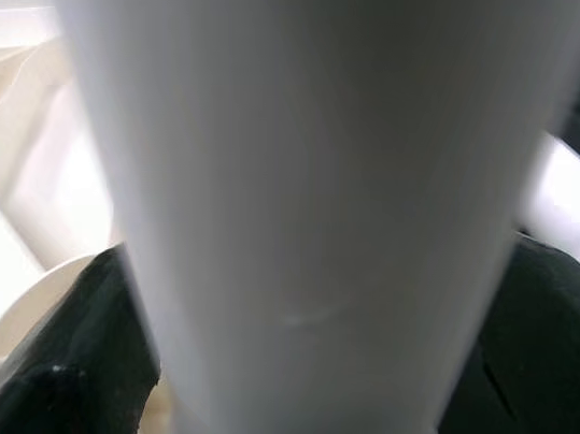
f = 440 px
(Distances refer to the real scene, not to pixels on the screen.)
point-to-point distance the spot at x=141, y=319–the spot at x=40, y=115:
271 millimeters
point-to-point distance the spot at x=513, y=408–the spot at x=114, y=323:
65 millimeters
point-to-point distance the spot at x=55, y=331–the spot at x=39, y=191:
201 millimeters
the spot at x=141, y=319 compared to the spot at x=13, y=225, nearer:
the spot at x=141, y=319
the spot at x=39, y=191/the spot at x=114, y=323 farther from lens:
the spot at x=39, y=191
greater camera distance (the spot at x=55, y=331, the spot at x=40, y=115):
the spot at x=40, y=115
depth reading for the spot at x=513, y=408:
71 millimeters
